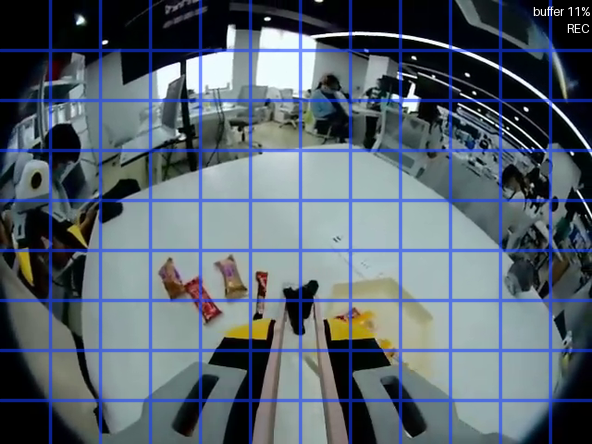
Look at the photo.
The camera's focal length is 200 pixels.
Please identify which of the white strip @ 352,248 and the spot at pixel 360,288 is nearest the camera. The nearer one is the spot at pixel 360,288.
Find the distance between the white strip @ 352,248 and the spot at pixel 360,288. approx 4.4 in
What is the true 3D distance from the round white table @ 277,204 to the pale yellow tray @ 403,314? It comes to 14.7 in.
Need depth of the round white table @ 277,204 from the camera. Close to 19.1 in.
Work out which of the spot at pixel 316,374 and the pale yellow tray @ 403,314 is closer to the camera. The spot at pixel 316,374 is closer to the camera.
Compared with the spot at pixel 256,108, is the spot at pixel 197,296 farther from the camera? Nope
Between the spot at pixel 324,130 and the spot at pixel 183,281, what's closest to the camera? Closer: the spot at pixel 183,281
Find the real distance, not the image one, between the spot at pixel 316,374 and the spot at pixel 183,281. My estimate is 10.4 in.
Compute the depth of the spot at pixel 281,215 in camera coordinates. Roughly 17.9 in from the viewpoint.
